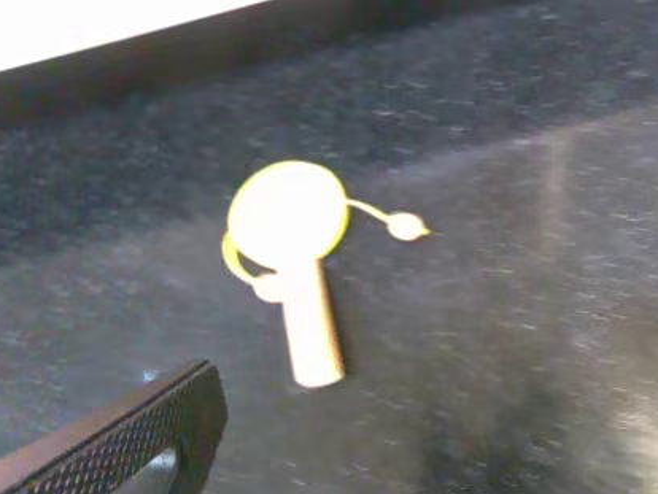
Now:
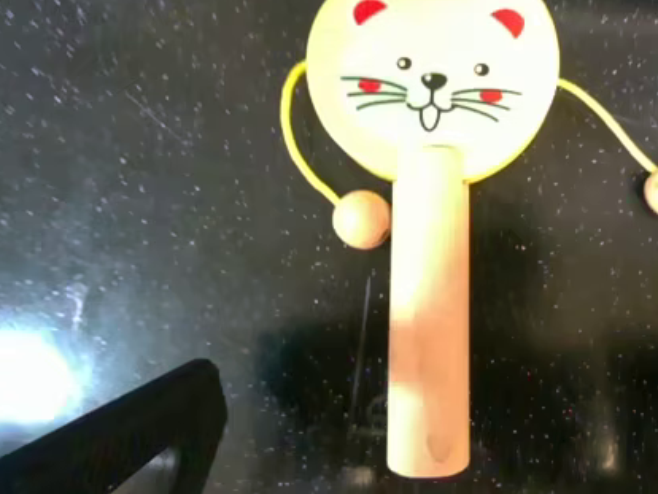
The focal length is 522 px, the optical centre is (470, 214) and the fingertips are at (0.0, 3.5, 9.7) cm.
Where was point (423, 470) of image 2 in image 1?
[316, 380]
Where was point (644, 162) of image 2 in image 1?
[387, 220]
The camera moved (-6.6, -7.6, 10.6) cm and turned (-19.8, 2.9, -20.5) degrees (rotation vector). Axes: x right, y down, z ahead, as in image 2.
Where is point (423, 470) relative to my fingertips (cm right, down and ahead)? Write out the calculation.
Same point in image 1: (316, 380)
Lens distortion: small
Without the rotation = (316, 380) rotated by (19.8, -2.9, 20.5) degrees = (276, 132)
Shift in y = 132 - 470 = -338 px
Pixels from centre = 132 - 214 = -82 px
Depth = (focal length * move down - pixels from centre * move ahead) / shift = (522 * (-7.6) - (-82) * 10.6) / (-338) = (-3967.2 - (-869.2)) / (-338) = -3098 / (-338) = 9.2 cm
Right of the camera = (x - centre x) * depth / focal length = (423 - 470) * 9.2 / 522 = -0.8 cm
Down from the camera = (y - centre y) * depth / focal length = (470 - 214) * 9.2 / 522 = 4.5 cm
From the fingertips = (right, down, depth) - fingertips = (-0.8, 4.5, 9.2) - (0.0, 3.5, 9.7) = (-0.8, 1.0, -0.5) cm
Between the fingers? yes
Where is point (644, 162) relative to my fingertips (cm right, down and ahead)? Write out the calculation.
Same point in image 1: (387, 220)
Lens distortion: small
Without the rotation = (387, 220) rotated by (19.8, -2.9, 20.5) degrees = (391, -2)
Shift in x = 391 - 644 = -253 px
Pixels from centre = 391 - 470 = -79 px
Depth = (focal length * move right - pixels from centre * move ahead) / shift = (522 * (-6.6) - (-79) * 10.6) / (-253) = (-3445.2 - (-837.4)) / (-253) = -2607.8 / (-253) = 10.3 cm
Right of the camera = (x - centre x) * depth / focal length = (644 - 470) * 10.3 / 522 = 3.4 cm
Down from the camera = (y - centre y) * depth / focal length = (162 - 214) * 10.3 / 522 = -1.0 cm
From the fingertips = (right, down, depth) - fingertips = (3.4, -1.0, 10.3) - (0.0, 3.5, 9.7) = (3.4, -4.5, 0.6) cm
Between the fingers? no
